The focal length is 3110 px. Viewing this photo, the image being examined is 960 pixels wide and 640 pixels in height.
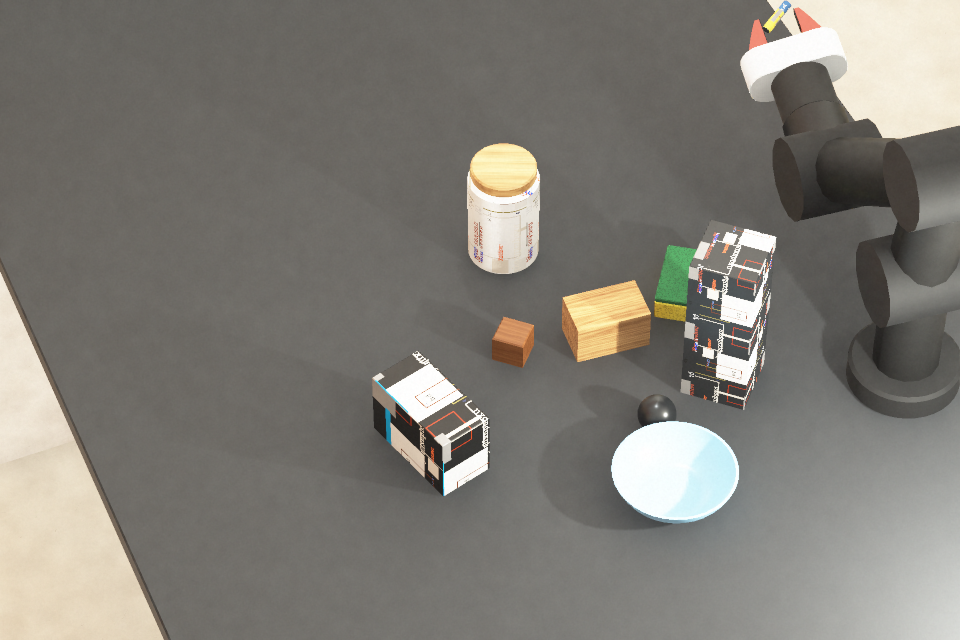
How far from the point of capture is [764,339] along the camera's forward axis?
3430 millimetres

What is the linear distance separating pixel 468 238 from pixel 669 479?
15.76 inches

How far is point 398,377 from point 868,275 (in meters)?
0.515

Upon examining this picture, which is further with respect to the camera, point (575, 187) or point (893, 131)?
point (893, 131)

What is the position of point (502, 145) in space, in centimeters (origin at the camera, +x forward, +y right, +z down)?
(350.6, 2.5, -19.7)

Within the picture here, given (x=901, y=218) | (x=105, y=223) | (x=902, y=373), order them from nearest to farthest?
(x=901, y=218), (x=902, y=373), (x=105, y=223)

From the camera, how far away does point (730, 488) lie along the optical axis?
3.313 meters

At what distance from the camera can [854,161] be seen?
10.923 ft

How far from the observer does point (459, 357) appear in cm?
347.9

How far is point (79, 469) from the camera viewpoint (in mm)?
4561

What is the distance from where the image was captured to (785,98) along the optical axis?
351.7 centimetres

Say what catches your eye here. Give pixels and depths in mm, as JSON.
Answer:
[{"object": "block", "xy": [606, 321], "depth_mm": 3446}, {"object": "box", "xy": [727, 314], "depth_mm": 3324}]

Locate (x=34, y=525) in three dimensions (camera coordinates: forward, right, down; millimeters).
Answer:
(4490, -642, 296)

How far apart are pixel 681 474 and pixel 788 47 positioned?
53.0cm

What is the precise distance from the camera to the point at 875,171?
3.269 metres

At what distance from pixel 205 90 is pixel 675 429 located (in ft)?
2.577

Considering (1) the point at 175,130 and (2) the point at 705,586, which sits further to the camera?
(1) the point at 175,130

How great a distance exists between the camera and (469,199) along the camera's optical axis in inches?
138.05
